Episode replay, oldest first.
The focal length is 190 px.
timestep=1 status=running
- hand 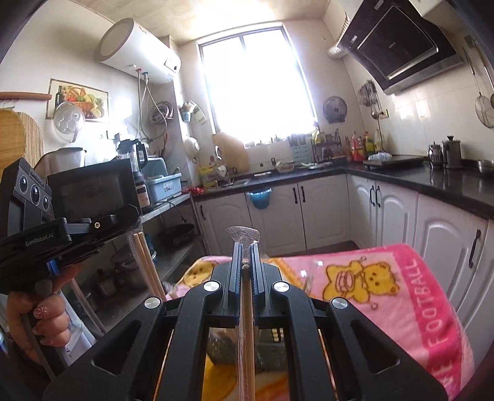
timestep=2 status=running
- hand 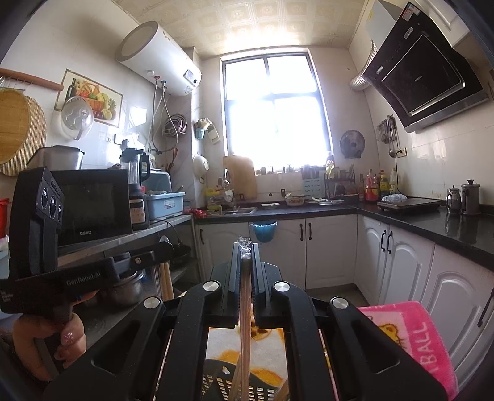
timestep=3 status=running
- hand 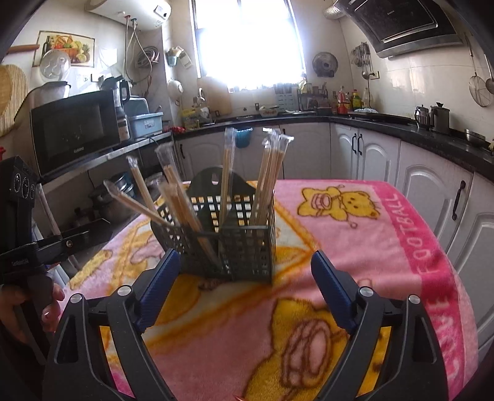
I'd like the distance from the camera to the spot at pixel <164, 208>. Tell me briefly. Depth: 0.29 meters.
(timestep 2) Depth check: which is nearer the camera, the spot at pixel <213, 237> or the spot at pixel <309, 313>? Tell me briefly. Going with the spot at pixel <309, 313>.
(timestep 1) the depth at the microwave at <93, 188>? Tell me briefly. Maybe 0.54 meters.
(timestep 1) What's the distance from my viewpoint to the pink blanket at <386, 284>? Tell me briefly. 0.35 meters.
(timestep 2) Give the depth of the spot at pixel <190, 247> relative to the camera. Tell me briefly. That's 1.41 meters.
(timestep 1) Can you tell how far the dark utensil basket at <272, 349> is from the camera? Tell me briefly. It's 0.21 meters away.
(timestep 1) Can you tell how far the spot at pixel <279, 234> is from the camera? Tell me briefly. The depth is 1.52 meters.
